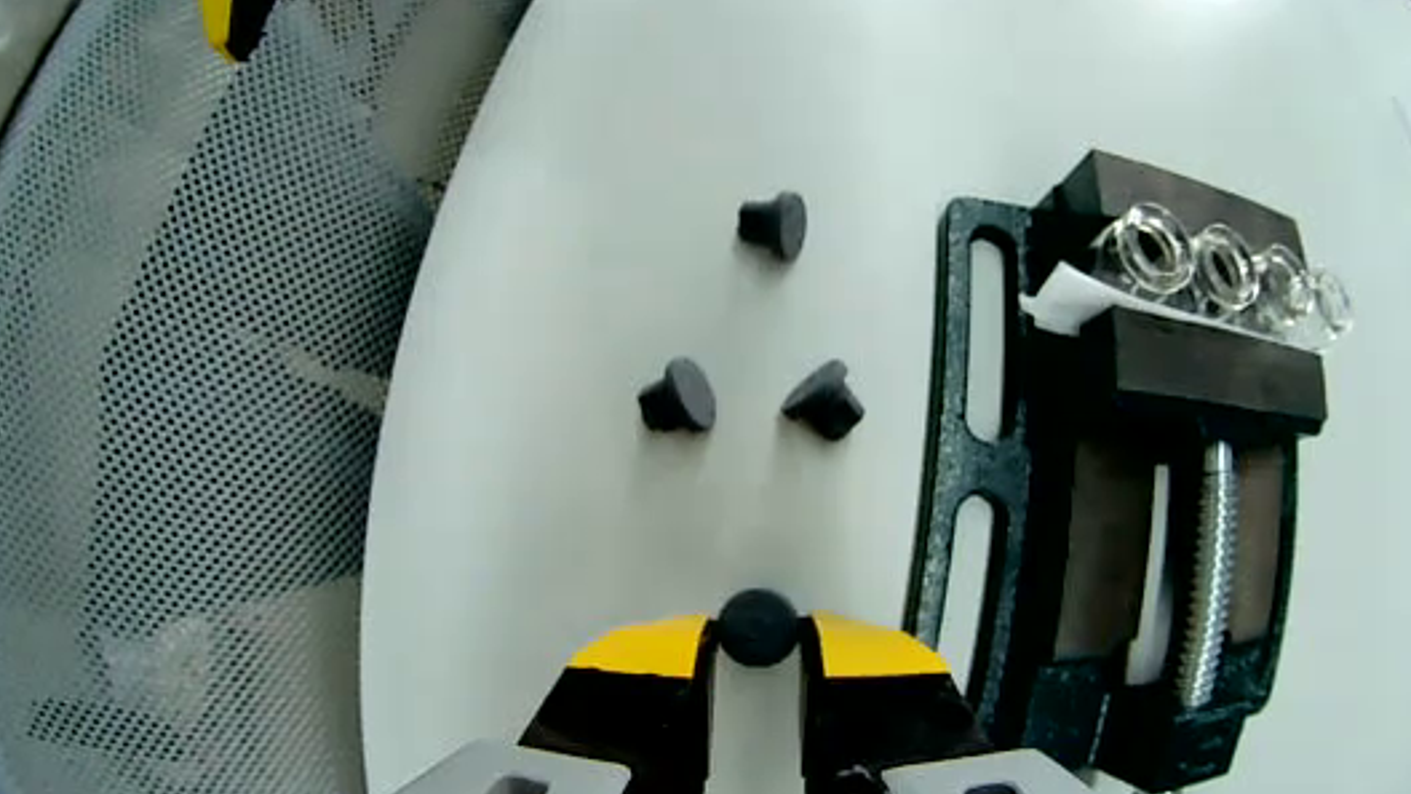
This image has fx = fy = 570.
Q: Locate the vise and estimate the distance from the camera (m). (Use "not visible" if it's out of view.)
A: (1145,445), 0.11m
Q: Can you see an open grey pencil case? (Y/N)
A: N.
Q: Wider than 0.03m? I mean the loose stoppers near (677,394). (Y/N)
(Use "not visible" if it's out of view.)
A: N.
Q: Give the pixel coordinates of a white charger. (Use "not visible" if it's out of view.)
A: not visible
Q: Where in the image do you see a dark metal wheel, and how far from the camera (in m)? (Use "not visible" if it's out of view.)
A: not visible
